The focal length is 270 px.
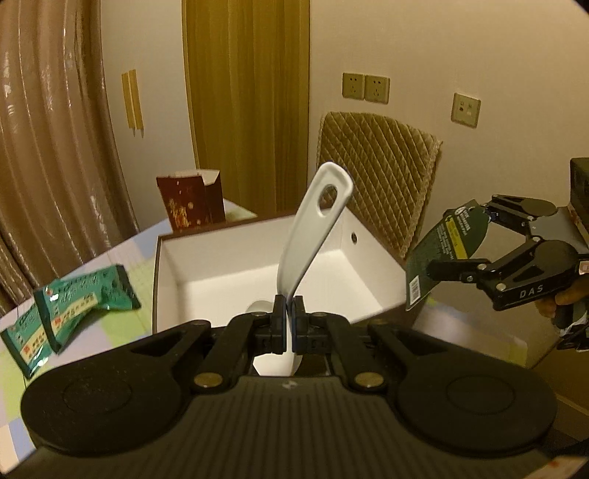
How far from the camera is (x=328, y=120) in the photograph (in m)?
0.834

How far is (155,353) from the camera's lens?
0.072 metres

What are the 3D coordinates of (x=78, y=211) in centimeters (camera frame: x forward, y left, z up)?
(103.3, 102.9, 11.7)

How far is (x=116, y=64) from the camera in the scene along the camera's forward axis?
0.670 meters

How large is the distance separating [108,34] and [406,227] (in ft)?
4.122

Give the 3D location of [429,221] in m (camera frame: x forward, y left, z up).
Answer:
(0.794, -0.440, 0.044)

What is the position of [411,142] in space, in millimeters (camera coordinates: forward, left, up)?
(679, -333, 258)

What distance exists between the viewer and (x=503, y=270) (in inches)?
6.00

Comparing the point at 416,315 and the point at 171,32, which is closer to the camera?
the point at 416,315

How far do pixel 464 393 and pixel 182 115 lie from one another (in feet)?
2.116

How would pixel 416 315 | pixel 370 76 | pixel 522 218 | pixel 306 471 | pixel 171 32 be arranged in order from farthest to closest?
1. pixel 370 76
2. pixel 171 32
3. pixel 416 315
4. pixel 522 218
5. pixel 306 471

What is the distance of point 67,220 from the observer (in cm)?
100.2

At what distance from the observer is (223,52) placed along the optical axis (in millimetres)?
509

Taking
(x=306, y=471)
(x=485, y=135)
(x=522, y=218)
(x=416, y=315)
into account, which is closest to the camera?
(x=306, y=471)

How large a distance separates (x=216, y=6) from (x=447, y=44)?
1.874 feet

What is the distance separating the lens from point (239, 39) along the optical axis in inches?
20.41

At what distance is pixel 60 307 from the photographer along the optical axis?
1.159 feet

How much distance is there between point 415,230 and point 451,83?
0.471 metres

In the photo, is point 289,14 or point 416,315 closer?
point 416,315

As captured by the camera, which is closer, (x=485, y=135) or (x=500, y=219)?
(x=500, y=219)

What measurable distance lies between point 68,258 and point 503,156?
71.39 inches

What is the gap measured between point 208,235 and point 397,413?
0.419 m

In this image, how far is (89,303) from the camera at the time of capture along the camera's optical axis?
0.367 m
